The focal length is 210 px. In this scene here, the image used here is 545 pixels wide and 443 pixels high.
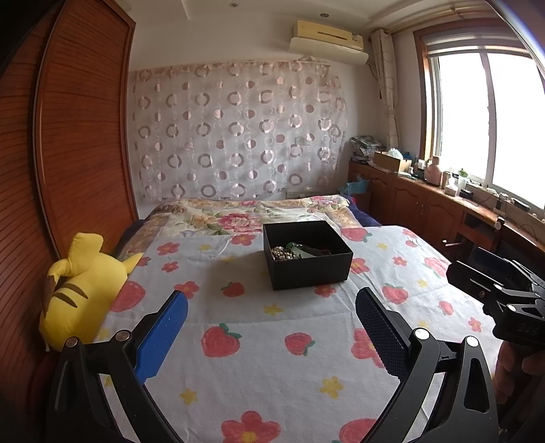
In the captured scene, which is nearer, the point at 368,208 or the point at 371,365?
the point at 371,365

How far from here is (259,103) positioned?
1.805 metres

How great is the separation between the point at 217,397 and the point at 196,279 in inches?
8.26

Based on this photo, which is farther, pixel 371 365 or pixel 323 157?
pixel 323 157

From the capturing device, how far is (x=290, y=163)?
2.135 metres

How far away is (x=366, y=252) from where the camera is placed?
409 millimetres

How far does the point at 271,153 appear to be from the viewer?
2.060 meters

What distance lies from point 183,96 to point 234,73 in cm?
55.6

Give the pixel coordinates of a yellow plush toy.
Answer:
(77, 286)

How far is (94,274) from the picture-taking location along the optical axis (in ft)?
1.470

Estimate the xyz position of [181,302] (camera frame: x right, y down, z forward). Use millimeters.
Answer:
(-50, 38, 102)

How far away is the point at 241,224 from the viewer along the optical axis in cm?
118.5

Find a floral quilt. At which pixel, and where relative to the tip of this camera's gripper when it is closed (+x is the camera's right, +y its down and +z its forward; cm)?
(252,214), offset (-12.2, -14.2, 118.2)

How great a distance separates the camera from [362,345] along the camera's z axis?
216 mm

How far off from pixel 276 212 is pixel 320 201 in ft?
1.206

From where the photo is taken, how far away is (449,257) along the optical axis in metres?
0.849

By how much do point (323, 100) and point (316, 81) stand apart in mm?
232

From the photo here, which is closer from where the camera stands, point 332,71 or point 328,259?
point 328,259

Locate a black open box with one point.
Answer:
(306,253)

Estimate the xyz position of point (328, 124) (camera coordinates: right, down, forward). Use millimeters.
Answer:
(607, -1156, 1990)

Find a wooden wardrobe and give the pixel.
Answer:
[67, 153]
